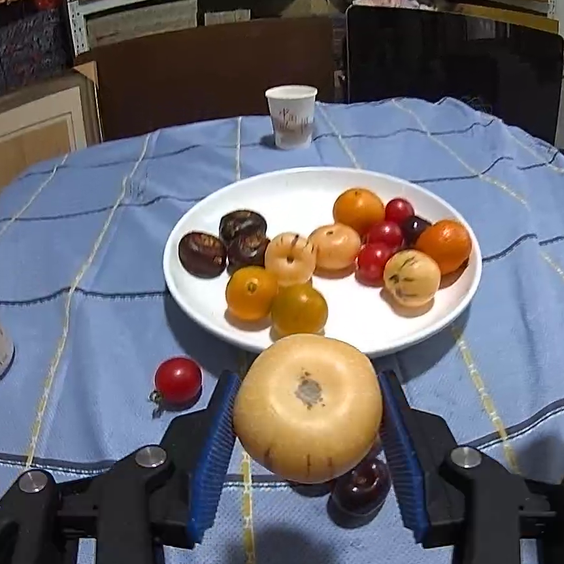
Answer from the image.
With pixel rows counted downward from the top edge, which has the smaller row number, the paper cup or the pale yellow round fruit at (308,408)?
the paper cup

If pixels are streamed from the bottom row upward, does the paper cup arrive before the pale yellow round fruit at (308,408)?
no

